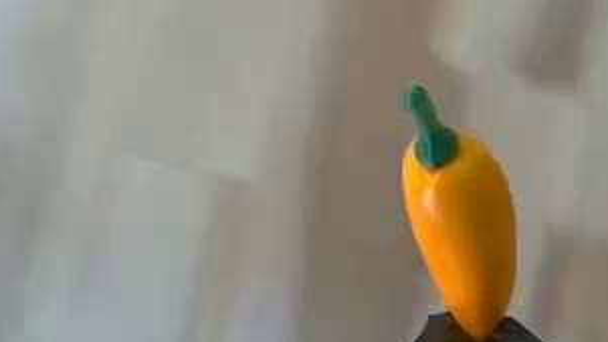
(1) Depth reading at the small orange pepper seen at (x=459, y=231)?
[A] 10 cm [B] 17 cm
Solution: A
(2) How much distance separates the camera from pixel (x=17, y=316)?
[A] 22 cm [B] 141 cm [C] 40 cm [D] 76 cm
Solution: A
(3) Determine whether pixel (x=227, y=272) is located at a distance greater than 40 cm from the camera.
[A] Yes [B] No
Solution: B
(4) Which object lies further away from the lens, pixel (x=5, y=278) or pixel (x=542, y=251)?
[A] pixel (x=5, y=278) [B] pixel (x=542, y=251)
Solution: A
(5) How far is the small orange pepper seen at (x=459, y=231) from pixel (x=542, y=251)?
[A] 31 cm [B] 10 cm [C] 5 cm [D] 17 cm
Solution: B
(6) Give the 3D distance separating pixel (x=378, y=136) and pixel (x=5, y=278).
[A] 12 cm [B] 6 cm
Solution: A
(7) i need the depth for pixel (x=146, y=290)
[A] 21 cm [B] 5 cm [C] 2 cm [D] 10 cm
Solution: A
